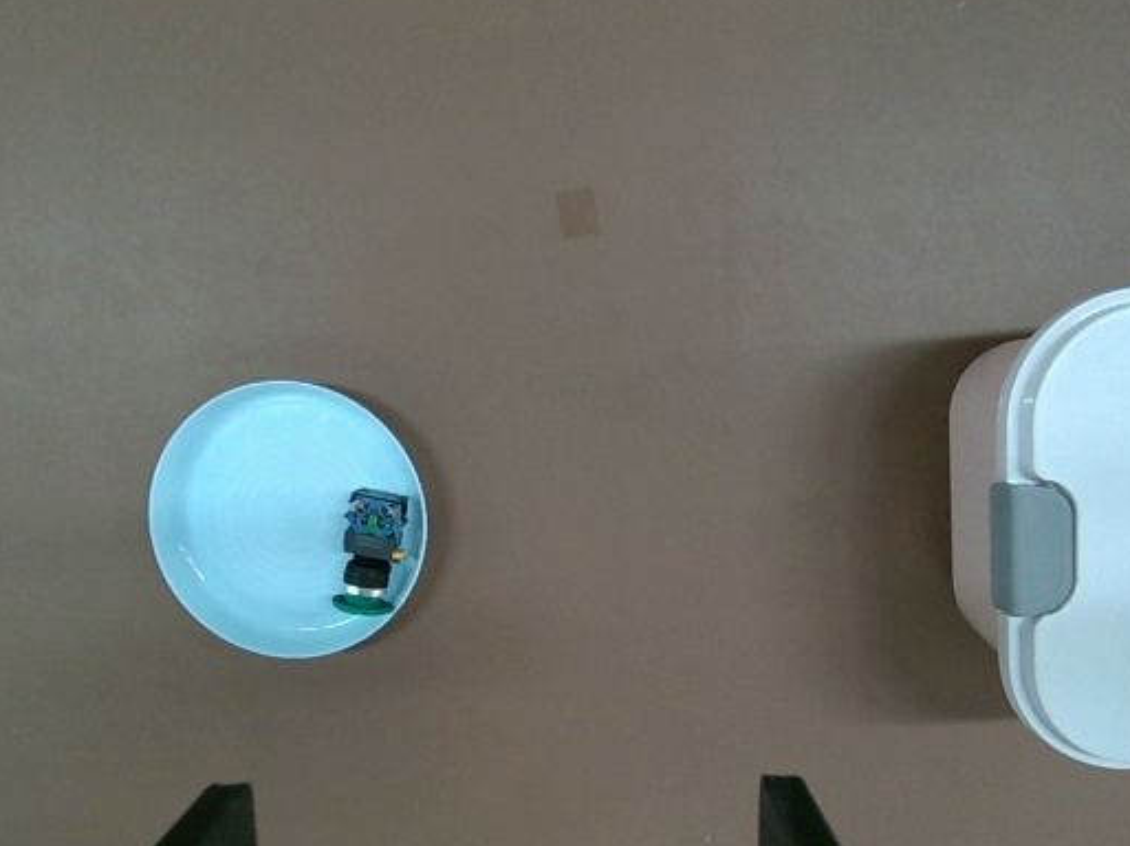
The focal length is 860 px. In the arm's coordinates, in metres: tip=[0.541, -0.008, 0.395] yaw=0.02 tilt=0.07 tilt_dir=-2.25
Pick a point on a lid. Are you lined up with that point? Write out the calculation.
Lid: at (1128, 494)
Going straight down, the gripper lands at: (580, 478)
Offset right in the image: about 0.263 m
Offset up in the image: about 0.012 m
Image right, in the arm's axes = (cos(yaw), sin(yaw)) = (cos(0.02), sin(0.02)) = (1.000, 0.020)
Image up, in the arm's axes = (-sin(yaw), cos(yaw)) = (-0.020, 1.000)
Move = offset right * image right + offset up * image up = 0.263 * (1.000, 0.020) + 0.012 * (-0.020, 1.000) = (0.263, 0.017) m
Target = tip + move = (0.541, -0.008) + (0.263, 0.017) = (0.804, 0.009) m
Length of the move = sqrt(0.263^2 + 0.017^2) = 0.264 m
Lined up (within 0.02 m)? 0.264 >= 0.02, so no
